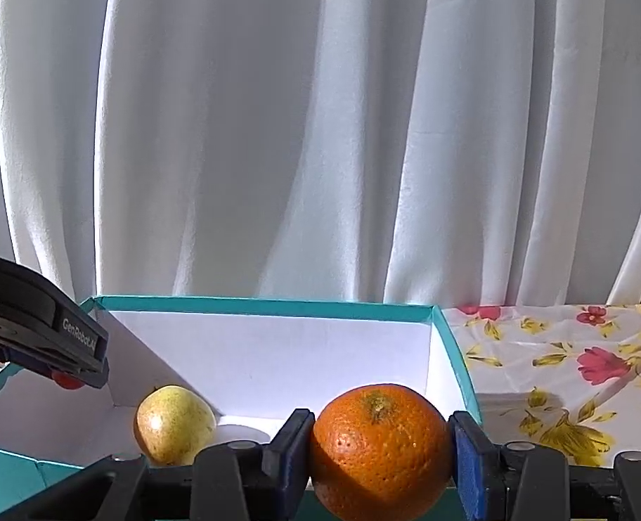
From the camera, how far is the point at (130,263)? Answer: 56.9 cm
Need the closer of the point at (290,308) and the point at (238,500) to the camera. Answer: the point at (238,500)
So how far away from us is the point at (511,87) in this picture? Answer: 53.2 cm
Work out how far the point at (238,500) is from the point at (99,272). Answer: 54.2 cm
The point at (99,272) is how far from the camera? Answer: 56.0 cm
